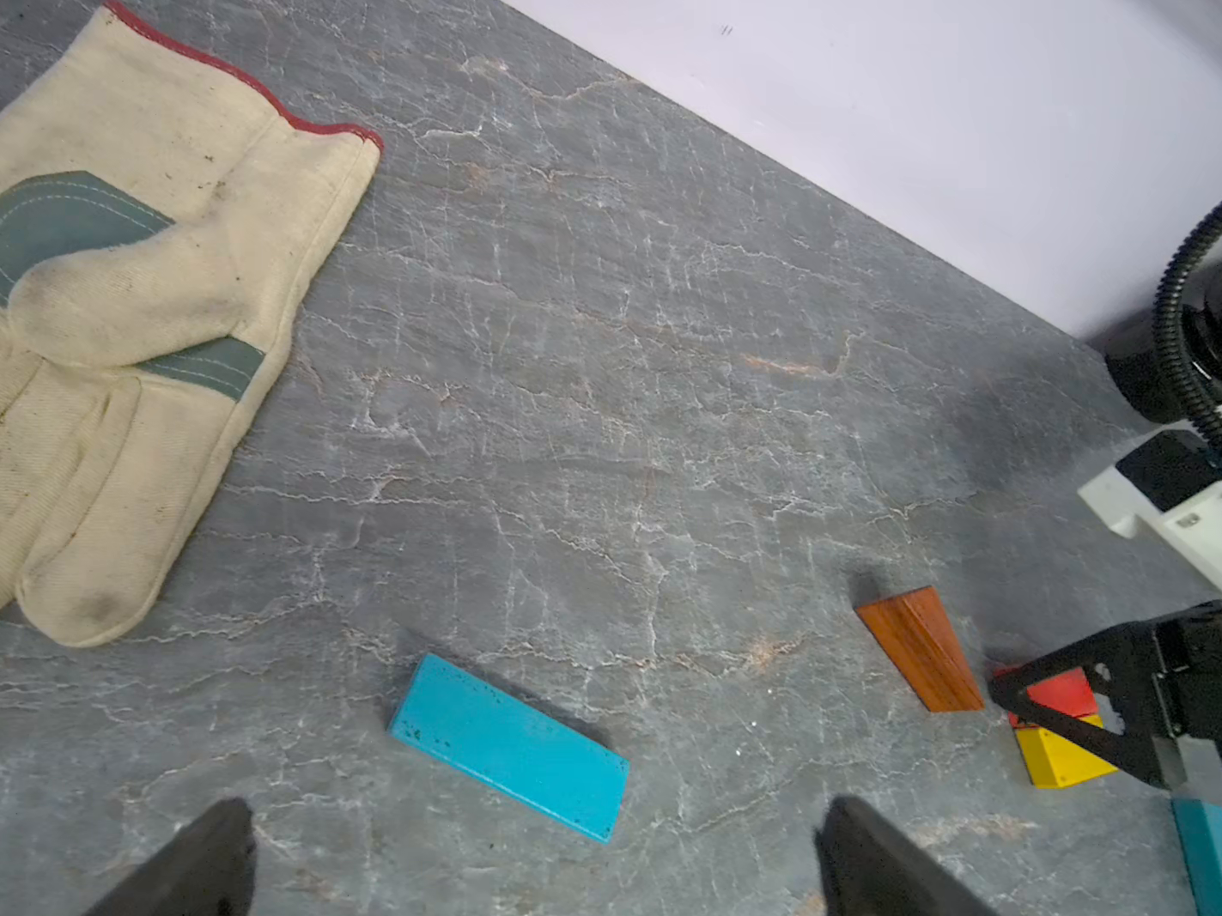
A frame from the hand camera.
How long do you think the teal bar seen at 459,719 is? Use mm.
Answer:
about 90mm
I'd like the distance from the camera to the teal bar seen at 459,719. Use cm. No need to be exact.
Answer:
about 21cm
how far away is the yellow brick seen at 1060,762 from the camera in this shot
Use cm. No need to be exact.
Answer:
about 31cm
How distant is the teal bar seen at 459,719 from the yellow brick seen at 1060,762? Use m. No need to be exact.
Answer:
about 0.34m
